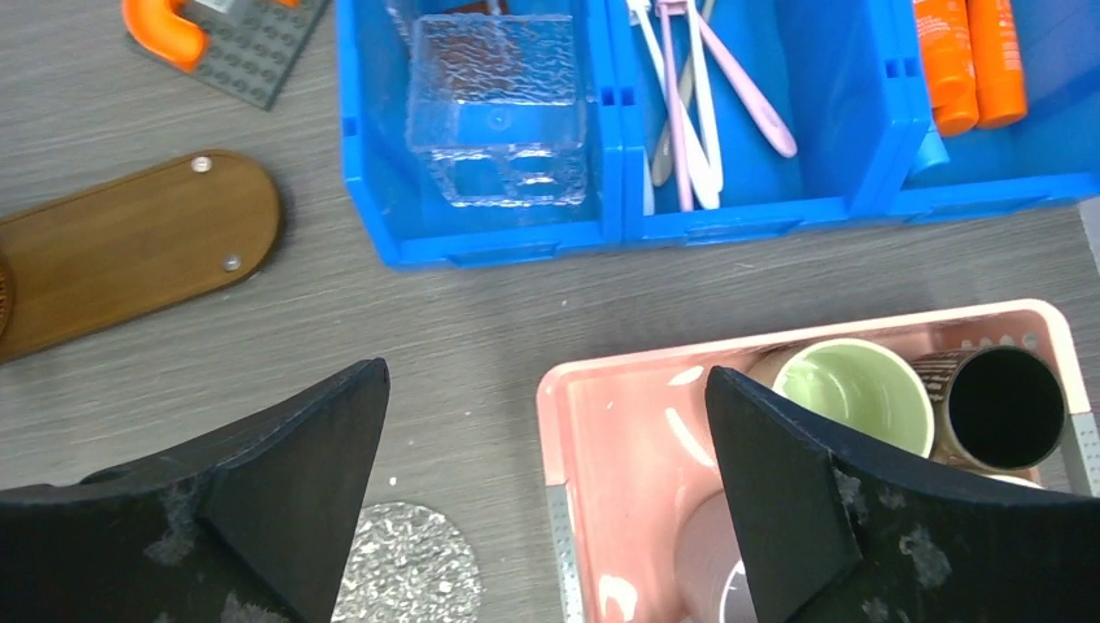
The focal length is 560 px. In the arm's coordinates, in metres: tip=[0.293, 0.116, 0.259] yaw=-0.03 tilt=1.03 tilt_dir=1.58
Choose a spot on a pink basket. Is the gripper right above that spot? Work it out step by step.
Pink basket: pixel (628, 448)
Where the gripper would land: (569, 388)
Offset right in the picture ≈ 0.039 m
Offset up in the picture ≈ -0.041 m
Picture right, in the arm's axes = (cos(yaw), sin(yaw)) = (cos(-0.03), sin(-0.03)) = (1.000, -0.030)
Picture up, in the arm's axes = (-sin(yaw), cos(yaw)) = (0.030, 1.000)
Move = offset right * picture right + offset up * picture up = 0.039 * (1.000, -0.030) + (-0.041) * (0.030, 1.000) = (0.038, -0.042) m
Goal = tip + move = (0.293, 0.116) + (0.038, -0.042) = (0.331, 0.074) m
Distance to move = sqrt(0.038^2 + (-0.042)^2) = 0.057 m
Lined up (within 0.02 m)? 0.057 >= 0.02, so no
